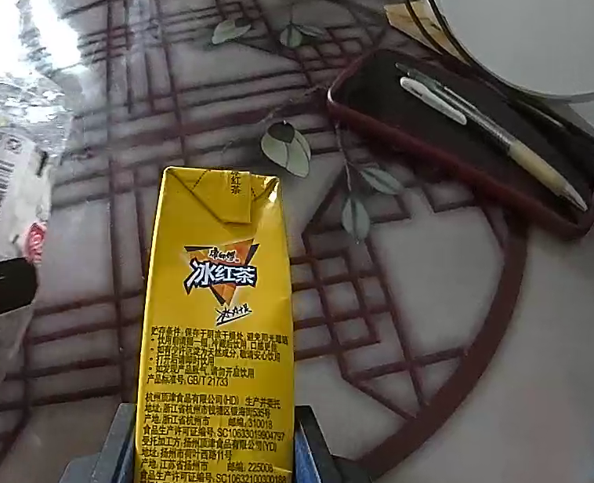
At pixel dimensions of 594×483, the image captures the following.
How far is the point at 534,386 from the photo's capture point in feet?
0.640

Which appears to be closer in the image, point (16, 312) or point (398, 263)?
point (16, 312)

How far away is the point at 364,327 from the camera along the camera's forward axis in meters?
0.209

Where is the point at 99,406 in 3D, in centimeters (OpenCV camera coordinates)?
(-8.3, 7.0, 18.4)

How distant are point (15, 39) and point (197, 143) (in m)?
0.249

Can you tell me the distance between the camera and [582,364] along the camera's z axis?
20.1cm

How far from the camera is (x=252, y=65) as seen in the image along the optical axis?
0.314 meters

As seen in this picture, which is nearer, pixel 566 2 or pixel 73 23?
pixel 566 2

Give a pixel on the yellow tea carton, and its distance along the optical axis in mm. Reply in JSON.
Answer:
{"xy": [218, 407], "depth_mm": 103}

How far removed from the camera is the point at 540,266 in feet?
0.754

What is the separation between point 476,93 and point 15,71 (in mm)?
342

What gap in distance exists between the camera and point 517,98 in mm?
284

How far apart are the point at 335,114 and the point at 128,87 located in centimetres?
14.0

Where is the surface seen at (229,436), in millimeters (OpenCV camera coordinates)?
(-14, 43, 100)

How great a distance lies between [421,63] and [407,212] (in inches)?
4.75

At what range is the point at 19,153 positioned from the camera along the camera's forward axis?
171mm

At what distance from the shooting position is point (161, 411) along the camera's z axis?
0.326ft

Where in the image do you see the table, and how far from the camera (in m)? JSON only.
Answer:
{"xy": [443, 313], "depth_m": 0.214}

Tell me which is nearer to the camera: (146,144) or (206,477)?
(206,477)
